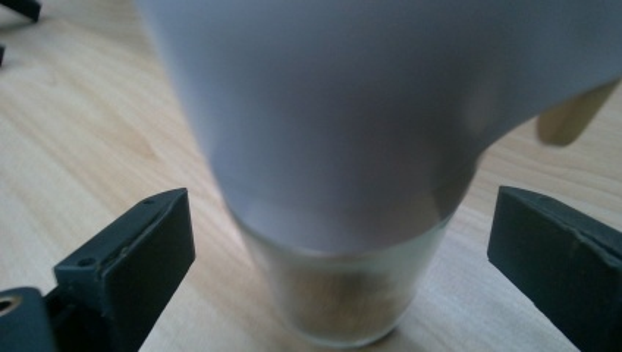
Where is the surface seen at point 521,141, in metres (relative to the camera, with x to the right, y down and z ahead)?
(0.122, -0.020, 0.183)

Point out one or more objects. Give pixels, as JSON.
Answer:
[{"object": "jar", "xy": [345, 220]}]

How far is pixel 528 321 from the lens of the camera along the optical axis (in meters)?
0.114

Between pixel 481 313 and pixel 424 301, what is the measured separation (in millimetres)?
22

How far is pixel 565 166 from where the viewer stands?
0.169m

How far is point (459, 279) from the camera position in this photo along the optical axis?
0.136 m

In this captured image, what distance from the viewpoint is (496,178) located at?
16.8 cm

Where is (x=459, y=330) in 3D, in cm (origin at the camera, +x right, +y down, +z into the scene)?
(5.8, 6.0, 12.3)

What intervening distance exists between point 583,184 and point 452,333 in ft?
0.355

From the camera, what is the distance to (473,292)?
0.132m

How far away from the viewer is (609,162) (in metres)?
0.168

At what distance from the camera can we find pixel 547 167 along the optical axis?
0.169m

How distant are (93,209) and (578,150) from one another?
27.1 centimetres

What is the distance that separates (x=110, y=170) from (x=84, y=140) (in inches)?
1.78

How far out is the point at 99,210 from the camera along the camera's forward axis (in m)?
0.175
